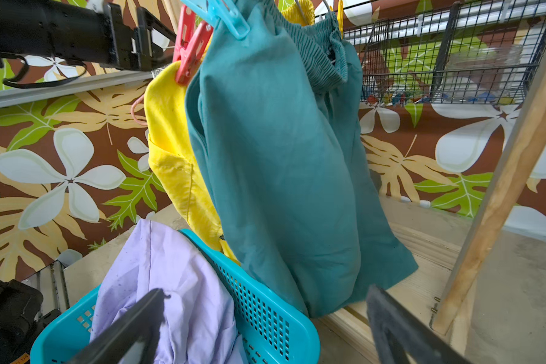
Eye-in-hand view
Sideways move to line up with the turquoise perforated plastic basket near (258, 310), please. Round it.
Left by 1 centimeter.

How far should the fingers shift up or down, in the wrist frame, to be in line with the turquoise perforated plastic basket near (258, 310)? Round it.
Down by 22 centimeters.

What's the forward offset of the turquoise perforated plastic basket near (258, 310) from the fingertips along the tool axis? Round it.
14 centimeters.

